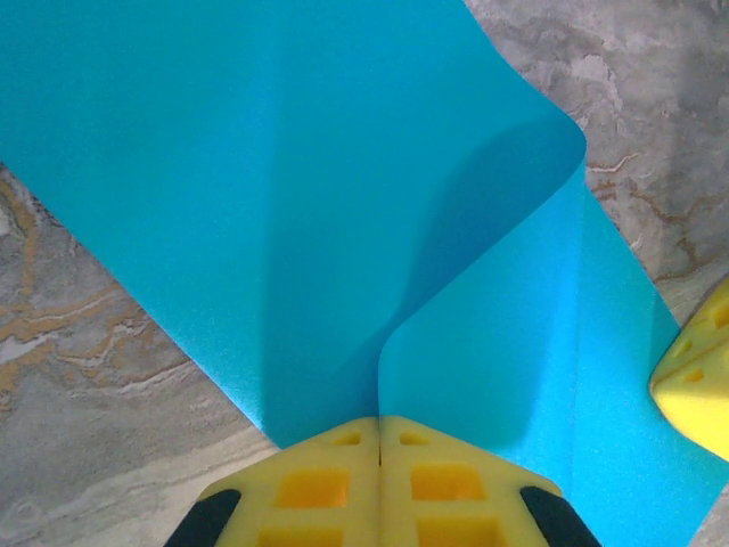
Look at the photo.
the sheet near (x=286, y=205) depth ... 0.090m.
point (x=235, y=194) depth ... 0.087m.
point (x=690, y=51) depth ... 0.130m.
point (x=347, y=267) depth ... 0.093m.
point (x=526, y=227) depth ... 0.104m.
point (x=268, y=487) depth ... 0.065m.
